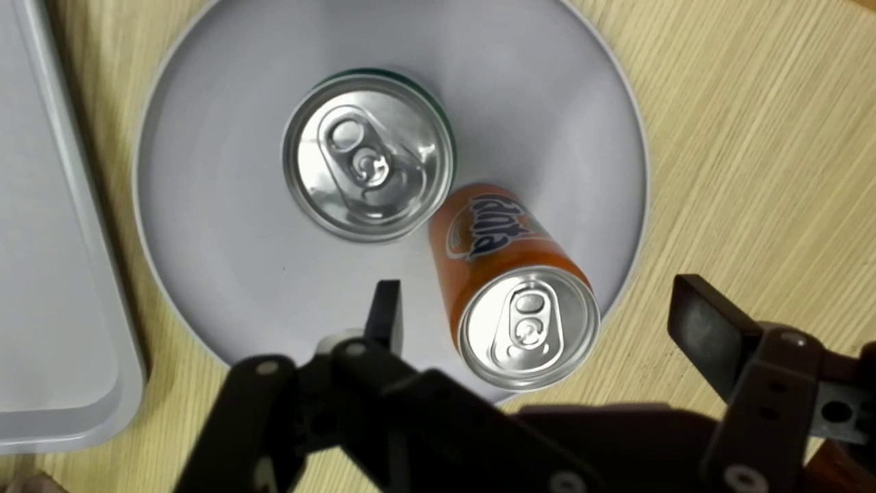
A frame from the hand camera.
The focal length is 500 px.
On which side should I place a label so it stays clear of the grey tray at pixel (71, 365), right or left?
right

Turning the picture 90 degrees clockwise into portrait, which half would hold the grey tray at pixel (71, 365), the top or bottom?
top

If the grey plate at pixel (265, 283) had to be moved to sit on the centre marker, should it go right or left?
right

